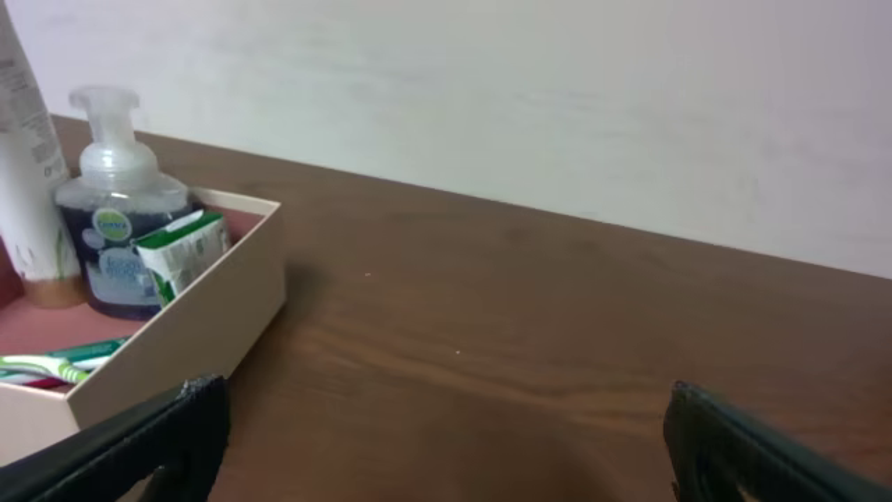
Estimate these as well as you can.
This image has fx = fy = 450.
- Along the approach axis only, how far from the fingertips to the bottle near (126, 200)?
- 197 millimeters
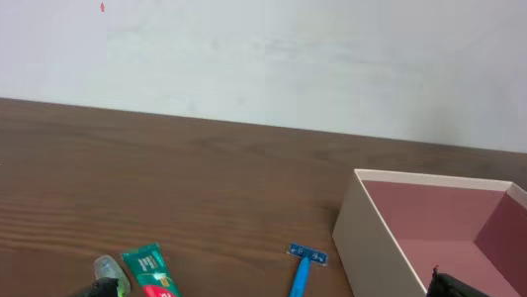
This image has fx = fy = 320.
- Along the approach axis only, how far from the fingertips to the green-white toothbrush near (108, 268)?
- 130 millimeters
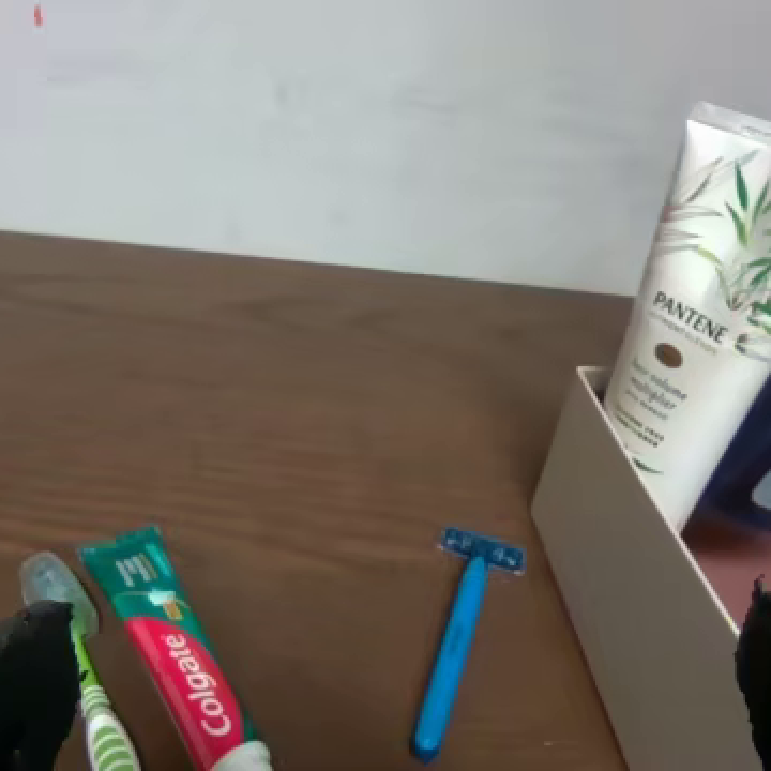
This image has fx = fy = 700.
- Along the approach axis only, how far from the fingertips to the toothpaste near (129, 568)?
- 152 millimeters
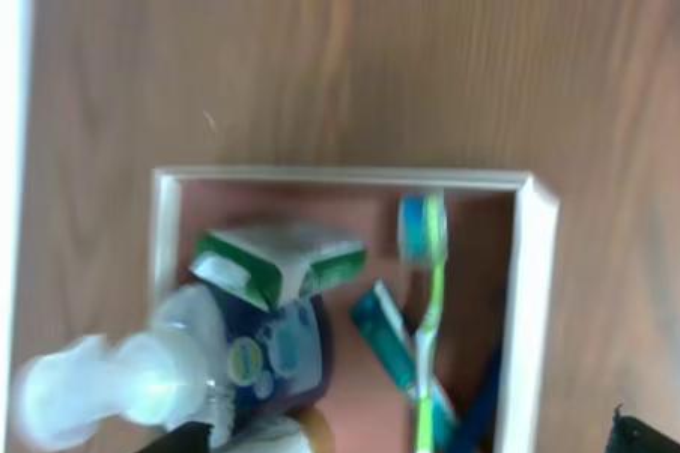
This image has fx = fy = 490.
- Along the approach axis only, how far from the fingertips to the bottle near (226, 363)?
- 118 millimeters
